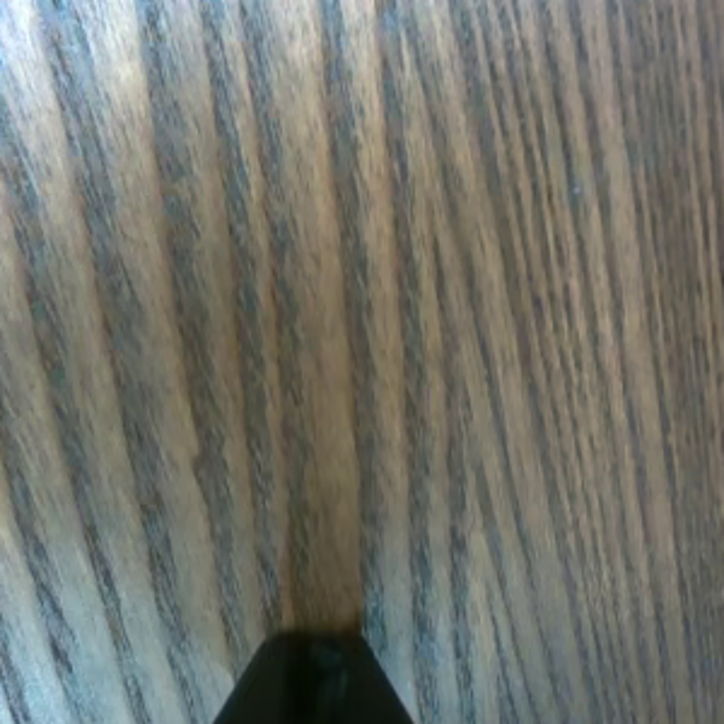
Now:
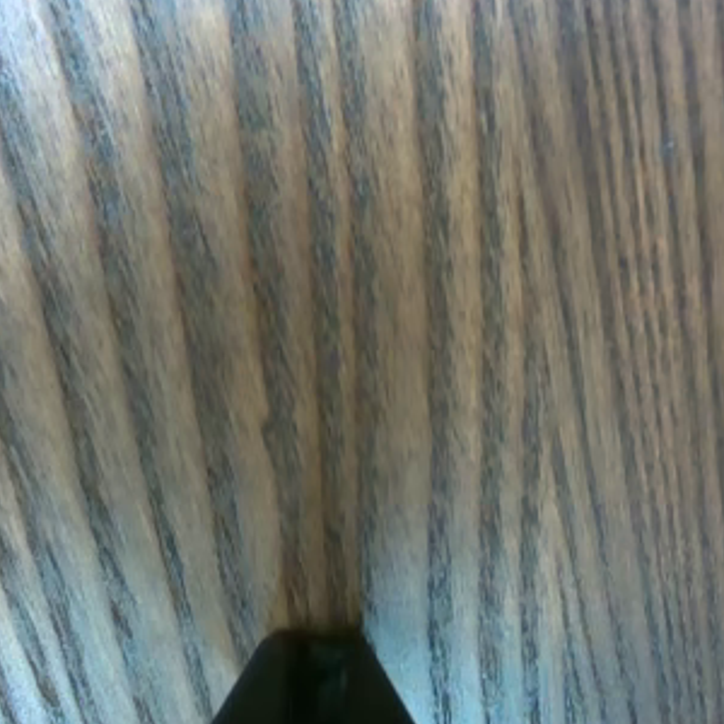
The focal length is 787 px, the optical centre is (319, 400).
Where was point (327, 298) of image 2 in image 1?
[251, 339]
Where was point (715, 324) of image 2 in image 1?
[628, 359]
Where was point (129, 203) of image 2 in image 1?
[54, 251]
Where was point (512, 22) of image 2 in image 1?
[420, 76]
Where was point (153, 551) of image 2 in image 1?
[89, 586]
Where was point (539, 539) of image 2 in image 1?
[468, 567]
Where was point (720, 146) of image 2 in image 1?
[624, 191]
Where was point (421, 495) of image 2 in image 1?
[351, 528]
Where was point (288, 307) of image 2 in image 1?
[214, 348]
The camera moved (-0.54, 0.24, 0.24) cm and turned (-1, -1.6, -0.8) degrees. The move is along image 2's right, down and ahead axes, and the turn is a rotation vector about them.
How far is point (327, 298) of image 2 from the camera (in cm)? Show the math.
In image 1: (251, 339)
Lens distortion: small
With the camera's turn undone = (251, 339) rotated by (1, 1.6, 0.8) degrees = (274, 325)
Shift in x = 274 - 327 = -53 px
Pixels from centre = 274 - 319 = -45 px
Depth = (focal length · move right - pixels from centre · move ahead) / shift = (787 · (-0.54) - (-45) · 0.24) / (-53) = (-424.98 - (-10.8)) / (-53) = -414.18 / (-53) = 7.8 cm
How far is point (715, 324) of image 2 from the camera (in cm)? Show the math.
In image 1: (628, 359)
Lens distortion: small
With the camera's turn undone = (628, 359) rotated by (1, 1.6, 0.8) degrees = (655, 349)
Shift in x = 655 - 715 = -60 px
Pixels from centre = 655 - 319 = 336 px
Depth = (focal length · move right - pixels from centre · move ahead) / shift = (787 · (-0.54) - 336 · 0.24) / (-60) = (-424.98 - 80.64) / (-60) = -505.62 / (-60) = 8.4 cm
